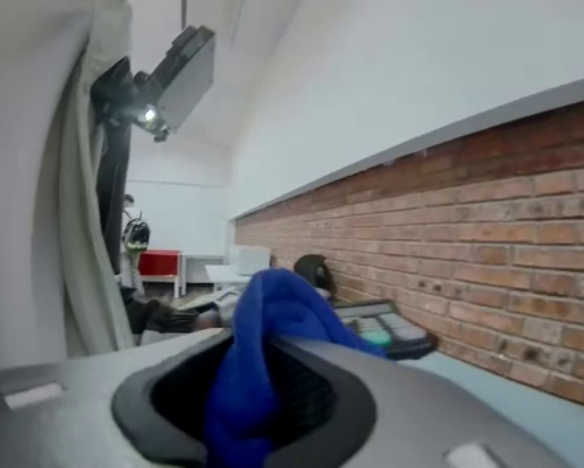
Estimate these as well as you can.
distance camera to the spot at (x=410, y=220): 73.5 cm.
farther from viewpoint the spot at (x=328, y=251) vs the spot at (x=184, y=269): The spot at (x=184, y=269).
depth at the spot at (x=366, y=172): 93.4 cm.
